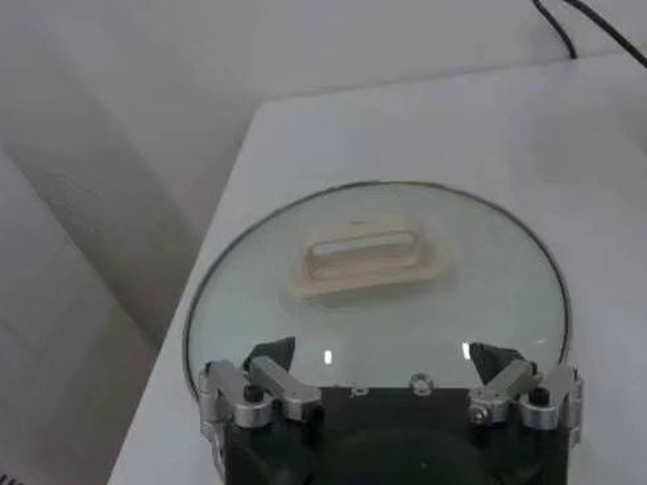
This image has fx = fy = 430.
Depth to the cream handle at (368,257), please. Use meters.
0.302 meters.
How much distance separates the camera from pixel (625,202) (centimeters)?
35.2 centimeters.
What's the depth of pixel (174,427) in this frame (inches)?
10.6 inches.
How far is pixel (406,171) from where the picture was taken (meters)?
0.446 meters.
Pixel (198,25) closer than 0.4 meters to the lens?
No.
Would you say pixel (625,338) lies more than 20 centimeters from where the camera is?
Yes.
